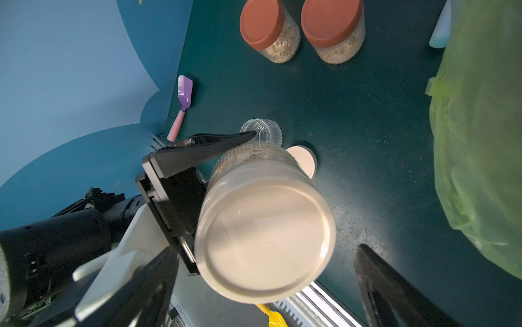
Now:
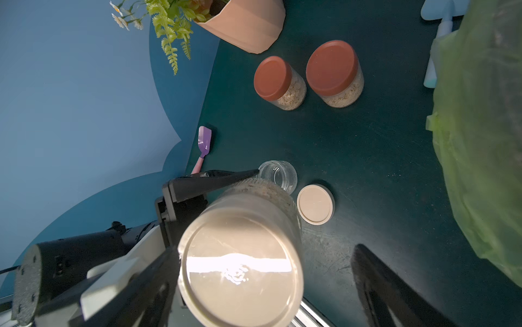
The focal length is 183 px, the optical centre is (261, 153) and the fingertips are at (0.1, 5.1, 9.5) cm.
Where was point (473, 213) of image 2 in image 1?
[457, 186]
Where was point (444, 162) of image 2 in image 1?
[437, 131]
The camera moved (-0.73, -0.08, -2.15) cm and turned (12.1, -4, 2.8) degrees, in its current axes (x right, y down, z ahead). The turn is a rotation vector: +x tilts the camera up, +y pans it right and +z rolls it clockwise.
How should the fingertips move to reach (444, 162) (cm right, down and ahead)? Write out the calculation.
Match in image 1: (437, 131)
Lens distortion: small
With the camera's turn undone = (437, 131) rotated by (-12.1, 4, -2.8) degrees = (461, 160)
Disparity in x = 461 − 444 = 17 px
Pixels from centre = 461 − 261 = 200 px
Depth = (focal length × move right − pixels from centre × move ahead) ÷ disparity = (183 × (-0.73) − 200 × (-2.15)) ÷ 17 = (-133.59 − (-430)) ÷ 17 = 296.41 ÷ 17 = 17.4 cm
Right of the camera = (x − centre x) × depth ÷ focal length = (444 − 261) × 17.4 ÷ 183 = 17.4 cm
Down from the camera = (y − centre y) × depth ÷ focal length = (162 − 153) × 17.4 ÷ 183 = 0.9 cm
From the fingertips = (right, down, depth) − fingertips = (17.4, 0.9, 17.4) − (0.1, 5.1, 9.5) = (17.3, -4.2, 7.9) cm
If I closed now, would that point be between the fingertips? no
